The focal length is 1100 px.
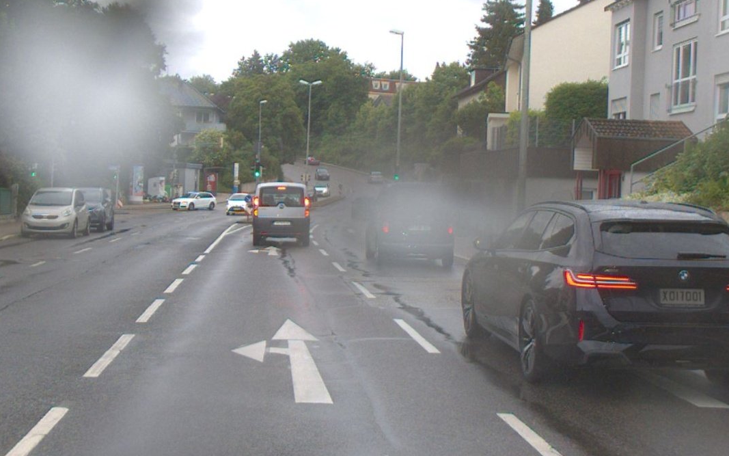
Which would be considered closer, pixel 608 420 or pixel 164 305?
pixel 608 420

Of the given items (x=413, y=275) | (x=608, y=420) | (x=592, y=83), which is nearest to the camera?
(x=608, y=420)

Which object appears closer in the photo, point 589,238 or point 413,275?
point 589,238

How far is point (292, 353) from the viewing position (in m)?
10.6

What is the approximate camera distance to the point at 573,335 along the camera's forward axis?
8.41m

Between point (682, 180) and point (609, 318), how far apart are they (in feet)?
60.5

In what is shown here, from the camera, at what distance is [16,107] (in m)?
45.1

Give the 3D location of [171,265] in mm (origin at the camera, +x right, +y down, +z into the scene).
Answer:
(-4127, 763, 23405)

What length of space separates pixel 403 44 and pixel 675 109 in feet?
83.7

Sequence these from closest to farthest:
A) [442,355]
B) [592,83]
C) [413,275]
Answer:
[442,355]
[413,275]
[592,83]

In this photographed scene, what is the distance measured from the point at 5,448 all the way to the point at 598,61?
50.5 m

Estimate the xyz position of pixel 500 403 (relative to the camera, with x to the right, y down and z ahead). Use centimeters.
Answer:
(102, 126, 845)

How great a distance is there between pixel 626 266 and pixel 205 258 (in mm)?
18736

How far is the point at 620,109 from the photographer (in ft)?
142

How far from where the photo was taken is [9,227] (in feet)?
129

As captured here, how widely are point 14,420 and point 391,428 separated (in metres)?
2.52

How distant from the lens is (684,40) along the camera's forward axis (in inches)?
1496

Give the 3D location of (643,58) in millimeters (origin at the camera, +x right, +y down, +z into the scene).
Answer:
(10302, -5995, 41573)

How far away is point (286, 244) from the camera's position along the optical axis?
33.5 m

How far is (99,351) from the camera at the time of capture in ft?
34.8

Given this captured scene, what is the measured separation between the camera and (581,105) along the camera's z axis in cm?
4484

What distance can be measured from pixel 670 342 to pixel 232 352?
14.1 ft

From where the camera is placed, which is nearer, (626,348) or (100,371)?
(626,348)
